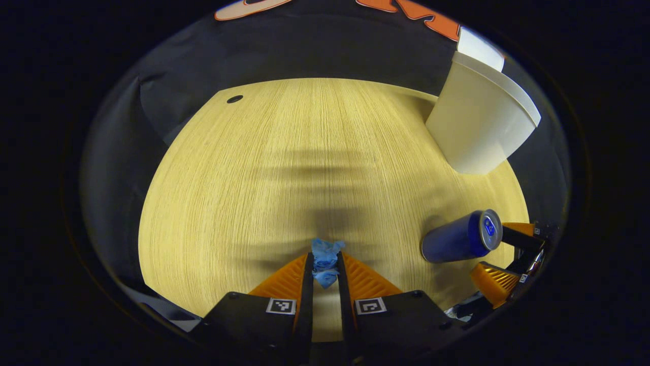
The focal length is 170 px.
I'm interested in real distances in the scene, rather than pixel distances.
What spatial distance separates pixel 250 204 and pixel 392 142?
251mm

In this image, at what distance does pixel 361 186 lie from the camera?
21.1 cm

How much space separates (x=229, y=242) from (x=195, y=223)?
70 millimetres

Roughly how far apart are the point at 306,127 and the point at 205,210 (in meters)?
0.222

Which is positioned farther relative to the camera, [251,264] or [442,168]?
[442,168]

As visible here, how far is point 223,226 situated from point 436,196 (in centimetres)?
30.7

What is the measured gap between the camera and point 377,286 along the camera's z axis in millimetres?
81

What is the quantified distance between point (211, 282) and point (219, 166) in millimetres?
200

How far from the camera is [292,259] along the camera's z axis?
0.534 feet

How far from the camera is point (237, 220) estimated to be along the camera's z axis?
18.4 centimetres

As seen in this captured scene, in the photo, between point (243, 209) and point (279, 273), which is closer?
point (279, 273)

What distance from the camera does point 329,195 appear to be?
0.204m

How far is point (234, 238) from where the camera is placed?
17.3cm

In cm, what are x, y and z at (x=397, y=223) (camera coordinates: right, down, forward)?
(9.2, 5.3, 18.4)

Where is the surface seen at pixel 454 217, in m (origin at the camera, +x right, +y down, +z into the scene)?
(0.198, 0.055, 0.186)

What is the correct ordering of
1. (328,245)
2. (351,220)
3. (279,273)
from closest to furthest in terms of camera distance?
1. (279,273)
2. (328,245)
3. (351,220)

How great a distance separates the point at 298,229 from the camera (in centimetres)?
18.2

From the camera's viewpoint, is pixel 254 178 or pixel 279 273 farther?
pixel 254 178

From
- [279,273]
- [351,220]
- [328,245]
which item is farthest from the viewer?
[351,220]

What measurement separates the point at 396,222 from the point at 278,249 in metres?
0.147

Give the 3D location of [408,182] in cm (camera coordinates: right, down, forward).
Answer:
(12.2, -0.6, 21.6)

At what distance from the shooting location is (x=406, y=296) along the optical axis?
0.199ft

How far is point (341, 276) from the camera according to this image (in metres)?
0.097
